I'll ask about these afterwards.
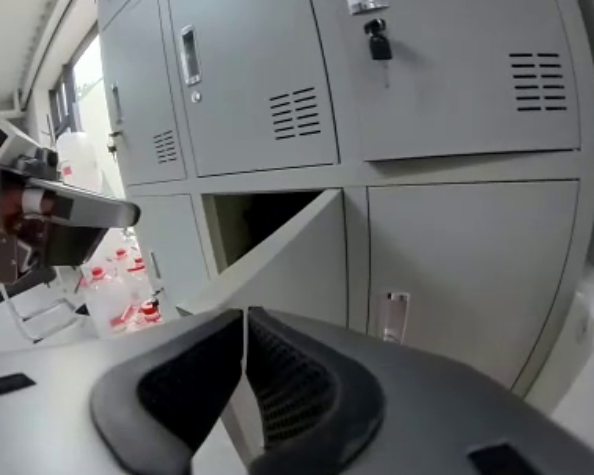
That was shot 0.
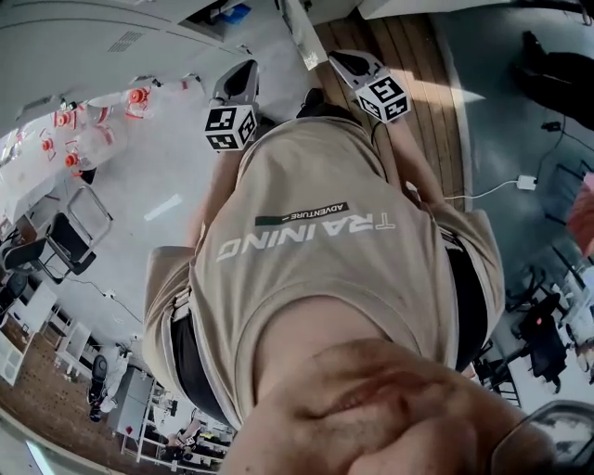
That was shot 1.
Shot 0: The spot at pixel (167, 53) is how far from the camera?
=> 12.3 inches
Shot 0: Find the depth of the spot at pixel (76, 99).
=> 67.5 inches
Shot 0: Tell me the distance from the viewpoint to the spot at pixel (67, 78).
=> 62.3 inches
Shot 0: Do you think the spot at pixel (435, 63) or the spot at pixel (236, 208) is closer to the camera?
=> the spot at pixel (435, 63)
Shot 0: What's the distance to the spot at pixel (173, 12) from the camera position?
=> 10.7 inches
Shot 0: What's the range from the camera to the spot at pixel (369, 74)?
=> 8.9 inches
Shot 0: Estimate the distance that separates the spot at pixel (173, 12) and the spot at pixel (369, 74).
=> 14.9 inches
